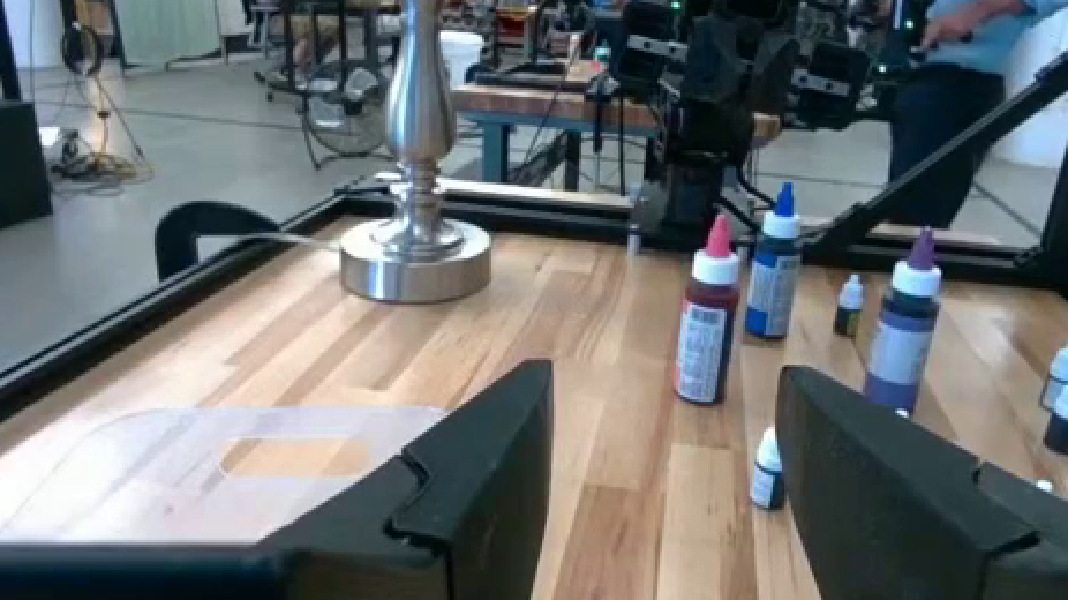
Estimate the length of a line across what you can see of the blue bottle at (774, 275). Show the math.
Real size: about 12.2 cm
Opposite edges: (767, 338), (786, 182)
Apparent size = sqrt((786 - 767)^2 + (338 - 182)^2) = 157 px
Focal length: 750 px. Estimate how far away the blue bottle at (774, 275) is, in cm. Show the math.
Distance = focal length * real size / apparent size = 750 * 12.2 / 157 = 58.3 cm
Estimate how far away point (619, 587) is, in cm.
33.2
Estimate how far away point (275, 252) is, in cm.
67.5
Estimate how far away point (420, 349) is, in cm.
52.8
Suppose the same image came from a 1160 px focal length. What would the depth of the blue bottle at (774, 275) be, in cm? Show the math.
Distance = focal length * real size / apparent size = 1160 * 12.2 / 157 = 90.1 cm
